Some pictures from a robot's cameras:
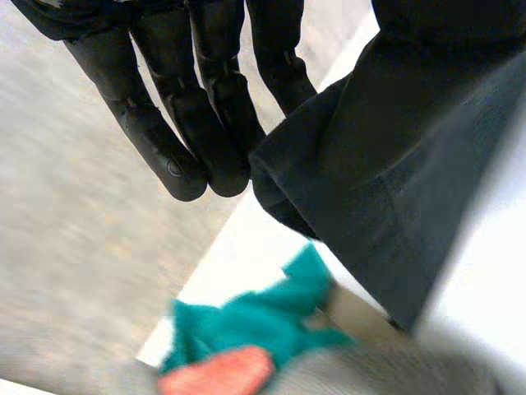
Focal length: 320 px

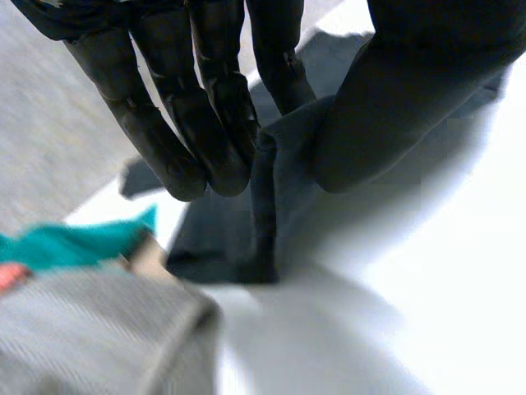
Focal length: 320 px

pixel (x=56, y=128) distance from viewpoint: 553 millimeters.
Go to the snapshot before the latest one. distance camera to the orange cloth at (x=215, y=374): 233 millimeters.
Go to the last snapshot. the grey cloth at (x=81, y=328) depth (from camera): 184 millimeters.
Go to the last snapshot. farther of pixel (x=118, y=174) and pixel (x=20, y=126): Pixel (x=118, y=174).
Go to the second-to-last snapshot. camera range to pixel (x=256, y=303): 286 millimeters.
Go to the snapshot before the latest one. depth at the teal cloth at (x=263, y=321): 269 millimeters.
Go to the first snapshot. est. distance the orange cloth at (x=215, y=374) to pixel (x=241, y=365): 25 millimeters.
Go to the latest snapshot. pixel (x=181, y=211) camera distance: 374 millimeters.
